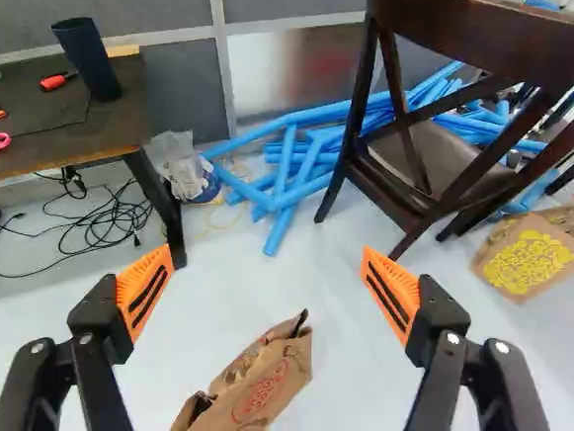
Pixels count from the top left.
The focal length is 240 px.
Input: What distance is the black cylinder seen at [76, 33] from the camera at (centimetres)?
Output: Its depth is about 49.6 cm.
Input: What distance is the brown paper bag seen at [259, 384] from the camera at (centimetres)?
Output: Its depth is about 59.3 cm.
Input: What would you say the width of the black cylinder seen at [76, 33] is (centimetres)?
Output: It's about 7.5 cm across.
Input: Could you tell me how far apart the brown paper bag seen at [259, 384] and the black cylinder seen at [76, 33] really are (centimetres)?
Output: Somewhere around 91.9 cm.
